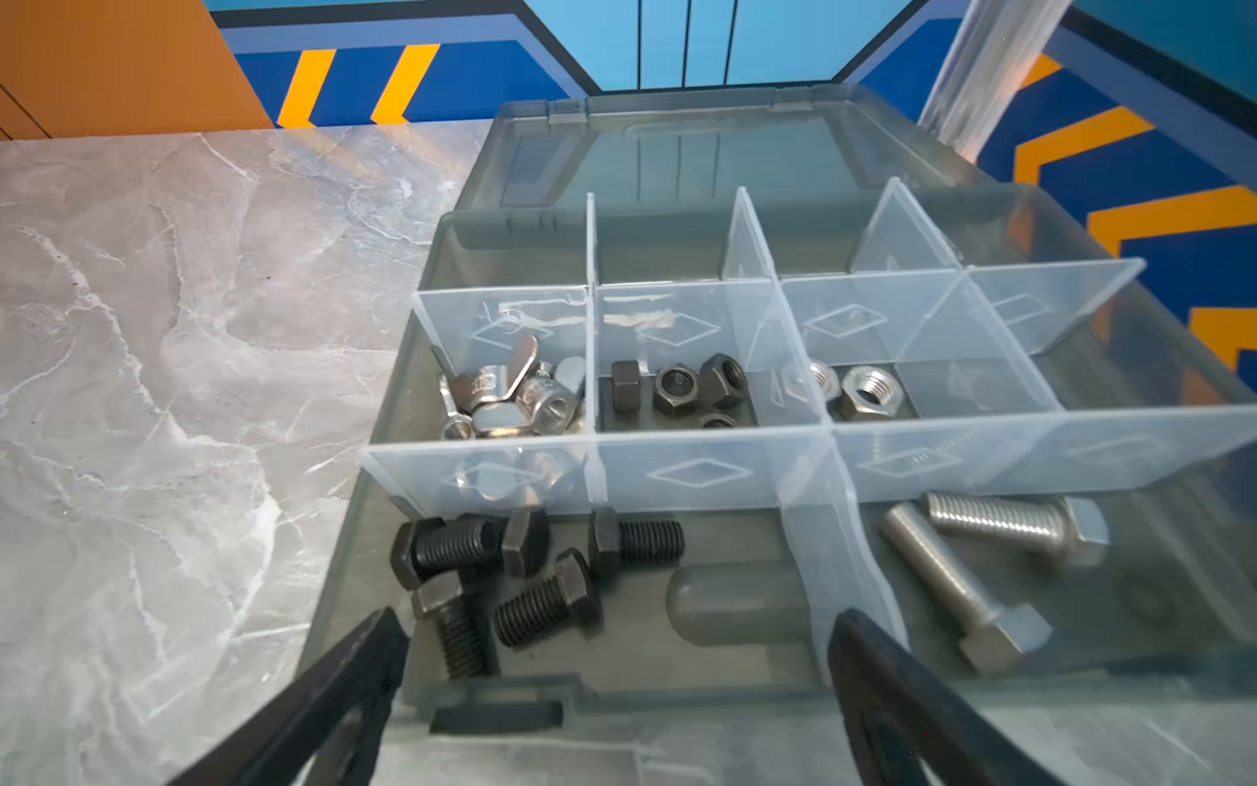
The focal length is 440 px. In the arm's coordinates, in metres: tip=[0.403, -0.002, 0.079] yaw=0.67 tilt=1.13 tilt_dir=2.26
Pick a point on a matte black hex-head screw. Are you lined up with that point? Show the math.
Matte black hex-head screw: at (560, 601)
Where the gripper would land if lowered straight down: (617, 673)
Offset right in the image ≈ -0.018 m
Offset up in the image ≈ 0.018 m
Image right, in the arm's axes = (cos(yaw), sin(yaw)) = (cos(0.67), sin(0.67)) = (0.784, 0.621)
Image up, in the arm's axes = (-sin(yaw), cos(yaw)) = (-0.621, 0.784)
Move = offset right × image right + offset up × image up = -0.018 × (0.784, 0.621) + 0.018 × (-0.621, 0.784) = (-0.025, 0.003) m
New position = tip + move = (0.403, -0.002) + (-0.025, 0.003) = (0.378, 0.001) m
Length of the move = √((-0.025)² + 0.003²) = 0.025 m
Lined up (within 0.02 m)? 0.025 ≥ 0.02, so no
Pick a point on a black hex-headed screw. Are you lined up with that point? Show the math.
Black hex-headed screw: at (465, 544)
Where the gripper would land if lowered straight down: (617, 673)
Offset right in the image ≈ -0.049 m
Offset up in the image ≈ 0.033 m
Image right, in the arm's axes = (cos(yaw), sin(yaw)) = (cos(0.67), sin(0.67)) = (0.784, 0.621)
Image up, in the arm's axes = (-sin(yaw), cos(yaw)) = (-0.621, 0.784)
Move = offset right × image right + offset up × image up = -0.049 × (0.784, 0.621) + 0.033 × (-0.621, 0.784) = (-0.059, -0.005) m
New position = tip + move = (0.403, -0.002) + (-0.059, -0.005) = (0.344, -0.007) m
Length of the move = √((-0.059)² + (-0.005)²) = 0.059 m
Lined up (within 0.02 m)? 0.059 ≥ 0.02, so no
